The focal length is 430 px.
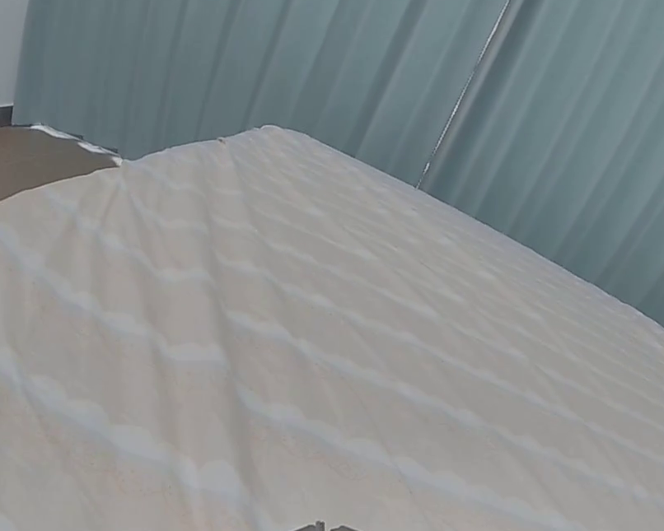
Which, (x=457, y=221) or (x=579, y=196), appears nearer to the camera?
(x=457, y=221)

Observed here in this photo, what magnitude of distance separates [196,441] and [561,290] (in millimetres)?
813

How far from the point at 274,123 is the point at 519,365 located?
118.4 centimetres

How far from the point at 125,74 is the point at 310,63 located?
0.725m

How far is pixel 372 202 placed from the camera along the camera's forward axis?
0.762m

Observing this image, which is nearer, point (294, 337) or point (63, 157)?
point (294, 337)

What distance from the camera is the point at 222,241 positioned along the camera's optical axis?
1.346 ft

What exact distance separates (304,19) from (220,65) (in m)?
0.322

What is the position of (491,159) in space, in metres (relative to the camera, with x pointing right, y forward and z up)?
(0.489, 1.273, 0.334)

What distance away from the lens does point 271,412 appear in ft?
0.810

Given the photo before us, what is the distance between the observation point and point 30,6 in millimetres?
1393

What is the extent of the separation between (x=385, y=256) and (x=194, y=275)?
0.287 meters

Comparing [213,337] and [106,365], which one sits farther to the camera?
[213,337]

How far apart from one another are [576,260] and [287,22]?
47.59 inches

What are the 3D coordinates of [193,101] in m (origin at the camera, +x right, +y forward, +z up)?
(-0.482, 1.432, 0.584)

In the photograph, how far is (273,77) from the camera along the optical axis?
134.1cm

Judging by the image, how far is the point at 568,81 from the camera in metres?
1.144

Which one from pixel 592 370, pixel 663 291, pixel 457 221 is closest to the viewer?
pixel 592 370

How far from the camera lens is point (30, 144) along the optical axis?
162.5cm

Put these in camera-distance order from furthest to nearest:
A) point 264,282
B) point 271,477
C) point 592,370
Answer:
point 592,370
point 264,282
point 271,477

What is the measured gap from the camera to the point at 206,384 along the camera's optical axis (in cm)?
24.0

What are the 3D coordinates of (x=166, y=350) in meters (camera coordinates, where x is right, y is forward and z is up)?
(-0.105, 0.256, -0.052)

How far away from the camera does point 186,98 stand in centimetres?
143.7
